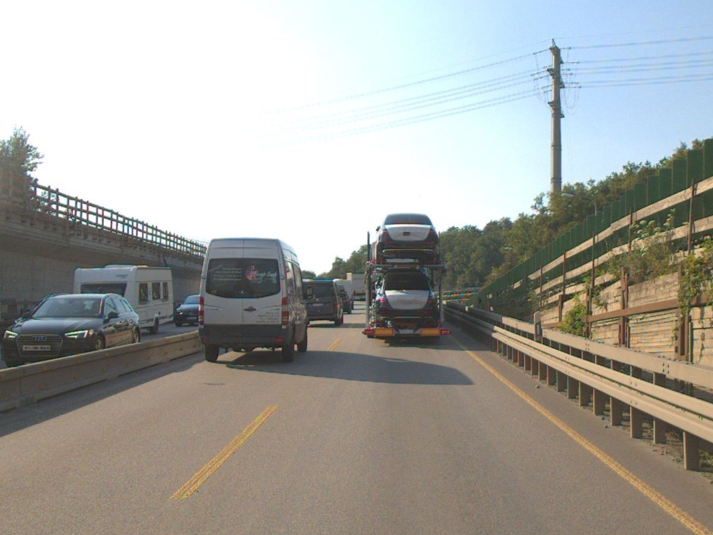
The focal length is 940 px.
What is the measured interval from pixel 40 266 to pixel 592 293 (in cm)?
3347

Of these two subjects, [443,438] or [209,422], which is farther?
[209,422]

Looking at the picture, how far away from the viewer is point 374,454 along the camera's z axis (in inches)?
360

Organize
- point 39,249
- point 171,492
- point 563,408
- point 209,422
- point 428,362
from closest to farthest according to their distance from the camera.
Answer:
1. point 171,492
2. point 209,422
3. point 563,408
4. point 428,362
5. point 39,249

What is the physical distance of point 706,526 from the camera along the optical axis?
6288 mm

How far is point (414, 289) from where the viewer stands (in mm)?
27275

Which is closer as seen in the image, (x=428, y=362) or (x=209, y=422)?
(x=209, y=422)

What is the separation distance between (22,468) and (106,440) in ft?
5.19

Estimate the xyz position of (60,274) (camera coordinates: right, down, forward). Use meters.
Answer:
(-14.60, 0.36, 47.73)

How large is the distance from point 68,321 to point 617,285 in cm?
1076

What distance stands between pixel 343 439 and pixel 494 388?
617 centimetres

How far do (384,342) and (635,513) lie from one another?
2221cm

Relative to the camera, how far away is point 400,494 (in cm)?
734

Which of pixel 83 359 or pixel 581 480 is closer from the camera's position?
pixel 581 480

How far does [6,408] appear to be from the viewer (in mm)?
12060

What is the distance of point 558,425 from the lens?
37.0ft

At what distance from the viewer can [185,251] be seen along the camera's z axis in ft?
246

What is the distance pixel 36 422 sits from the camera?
37.4 ft

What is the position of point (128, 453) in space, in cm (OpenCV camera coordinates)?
(-223, 174, 938)

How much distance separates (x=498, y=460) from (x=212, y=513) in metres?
3.19

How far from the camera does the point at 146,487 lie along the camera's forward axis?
768 cm

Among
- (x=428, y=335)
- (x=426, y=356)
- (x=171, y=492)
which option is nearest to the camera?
(x=171, y=492)

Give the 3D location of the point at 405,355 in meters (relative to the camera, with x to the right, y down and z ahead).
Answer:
(1.23, 2.09, 23.38)
